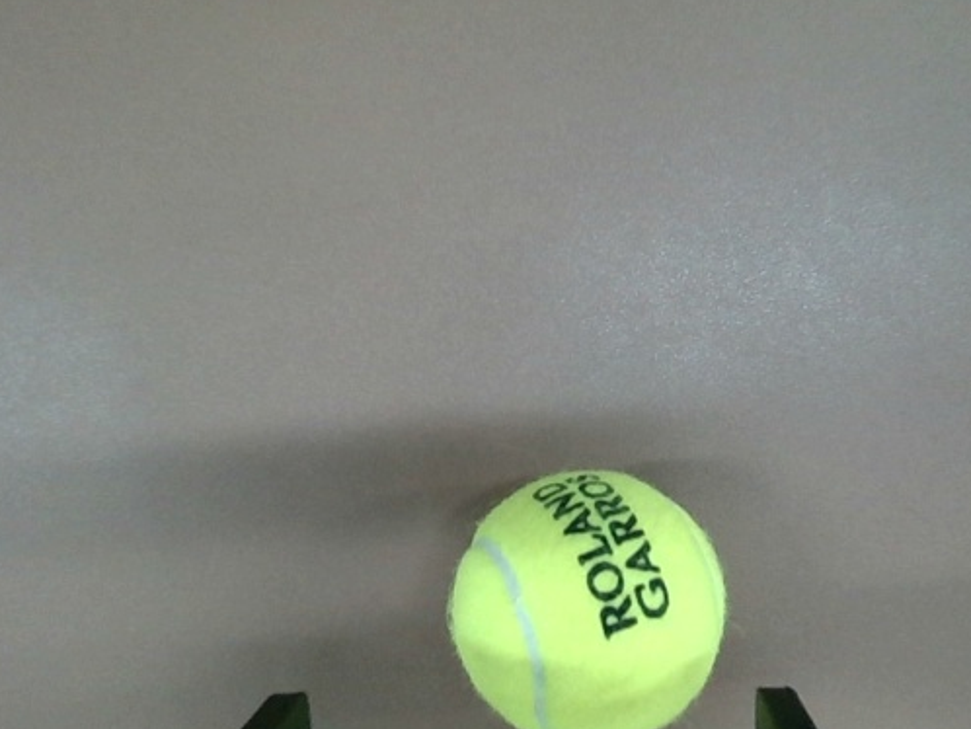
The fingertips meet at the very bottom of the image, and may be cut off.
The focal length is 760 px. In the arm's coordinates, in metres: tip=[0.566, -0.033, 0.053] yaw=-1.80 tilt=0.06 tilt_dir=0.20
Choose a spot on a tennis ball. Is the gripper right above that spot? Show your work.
Tennis ball: at (589, 597)
Spot straight below the gripper: (534, 698)
Offset right in the image ≈ 0.012 m
Offset up in the image ≈ 0.023 m
Image right, in the arm's axes = (cos(yaw), sin(yaw)) = (cos(-1.80), sin(-1.80)) = (-0.227, -0.974)
Image up, in the arm's axes = (-sin(yaw), cos(yaw)) = (0.974, -0.227)
Move = offset right × image right + offset up × image up = 0.012 × (-0.227, -0.974) + 0.023 × (0.974, -0.227) = (0.020, -0.017) m
New position = tip + move = (0.566, -0.033) + (0.020, -0.017) = (0.586, -0.050) m
Length of the move = √(0.020² + (-0.017)²) = 0.026 m
Lined up (within 0.02 m)? 0.026 ≥ 0.02, so no
